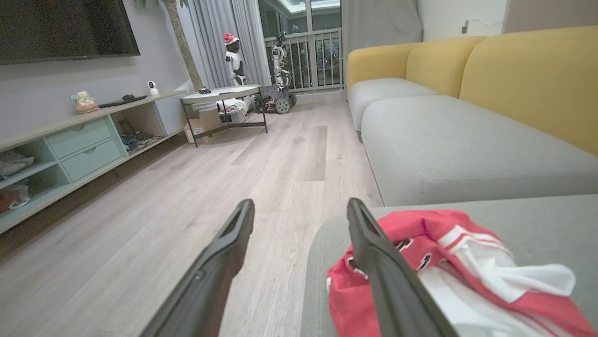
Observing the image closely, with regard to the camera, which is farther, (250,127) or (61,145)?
(250,127)

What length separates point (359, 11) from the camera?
10.088 ft

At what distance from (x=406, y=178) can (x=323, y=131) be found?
1.568 m

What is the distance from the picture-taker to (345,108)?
3025mm

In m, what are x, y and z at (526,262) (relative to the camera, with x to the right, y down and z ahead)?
(0.343, 0.141, 0.341)

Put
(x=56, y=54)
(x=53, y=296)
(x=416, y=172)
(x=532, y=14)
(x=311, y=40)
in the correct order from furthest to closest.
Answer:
(x=311, y=40)
(x=56, y=54)
(x=532, y=14)
(x=53, y=296)
(x=416, y=172)

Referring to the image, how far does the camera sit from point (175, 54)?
2.760 m

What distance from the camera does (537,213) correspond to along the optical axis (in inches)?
17.51

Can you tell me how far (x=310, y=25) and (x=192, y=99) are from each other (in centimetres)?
238.5

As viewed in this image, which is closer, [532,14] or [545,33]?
[545,33]

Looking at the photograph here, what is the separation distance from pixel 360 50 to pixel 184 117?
2.044 m

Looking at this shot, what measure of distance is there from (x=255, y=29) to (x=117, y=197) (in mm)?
2952

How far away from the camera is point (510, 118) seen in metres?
1.021

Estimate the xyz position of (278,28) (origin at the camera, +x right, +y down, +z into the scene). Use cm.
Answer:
(-31.0, -214.8, 358.2)

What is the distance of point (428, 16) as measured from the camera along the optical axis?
260.7cm

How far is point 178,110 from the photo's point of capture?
2.256 m

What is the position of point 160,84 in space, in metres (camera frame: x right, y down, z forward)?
(-1.506, -0.917, 2.523)

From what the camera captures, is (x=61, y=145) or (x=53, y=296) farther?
(x=61, y=145)

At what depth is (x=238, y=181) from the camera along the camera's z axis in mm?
1515

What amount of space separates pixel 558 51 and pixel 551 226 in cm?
79.3

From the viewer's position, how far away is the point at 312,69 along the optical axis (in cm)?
374.6

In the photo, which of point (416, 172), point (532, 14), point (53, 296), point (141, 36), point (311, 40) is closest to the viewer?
point (416, 172)

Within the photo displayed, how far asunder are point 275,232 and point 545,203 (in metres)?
0.858
